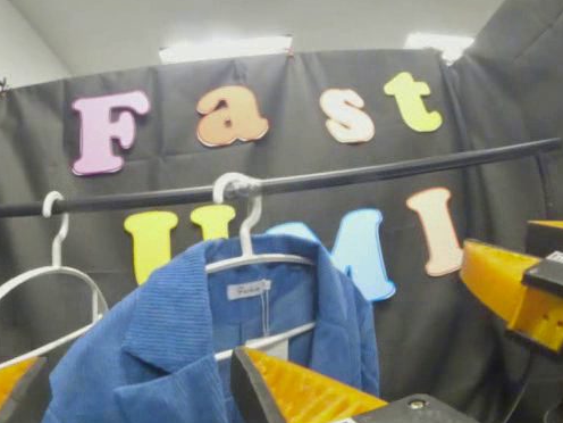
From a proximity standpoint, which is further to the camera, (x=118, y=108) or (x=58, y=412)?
(x=118, y=108)

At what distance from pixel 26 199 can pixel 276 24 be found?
7.949 ft

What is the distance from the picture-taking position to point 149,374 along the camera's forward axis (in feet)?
0.83

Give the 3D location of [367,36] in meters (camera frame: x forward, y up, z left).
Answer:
(2.731, 1.576, -0.860)

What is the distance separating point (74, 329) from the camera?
2.802 ft

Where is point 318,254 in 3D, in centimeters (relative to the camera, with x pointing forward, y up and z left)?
(41.4, -5.4, -4.4)

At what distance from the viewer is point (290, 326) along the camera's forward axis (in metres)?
0.40

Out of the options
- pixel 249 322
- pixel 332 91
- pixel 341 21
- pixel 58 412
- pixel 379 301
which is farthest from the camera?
pixel 341 21

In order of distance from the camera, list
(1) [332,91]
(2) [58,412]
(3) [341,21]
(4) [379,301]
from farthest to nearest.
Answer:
(3) [341,21], (1) [332,91], (4) [379,301], (2) [58,412]

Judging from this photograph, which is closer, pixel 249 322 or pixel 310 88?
pixel 249 322

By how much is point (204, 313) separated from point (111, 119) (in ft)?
3.41

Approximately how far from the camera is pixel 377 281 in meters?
1.00

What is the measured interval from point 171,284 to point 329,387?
18.4 cm

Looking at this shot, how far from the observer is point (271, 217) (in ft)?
3.41

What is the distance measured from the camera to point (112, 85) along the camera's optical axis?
110.3cm

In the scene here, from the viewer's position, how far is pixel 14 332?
803 mm

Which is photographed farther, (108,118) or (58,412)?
(108,118)

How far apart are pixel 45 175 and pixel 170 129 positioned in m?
0.45

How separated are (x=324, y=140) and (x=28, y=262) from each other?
39.94 inches

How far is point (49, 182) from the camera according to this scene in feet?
3.15

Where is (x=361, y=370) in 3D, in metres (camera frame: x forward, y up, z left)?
(0.443, -0.236, -0.127)

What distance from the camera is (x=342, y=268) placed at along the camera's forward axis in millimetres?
1011

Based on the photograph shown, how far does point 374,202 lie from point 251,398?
985 mm
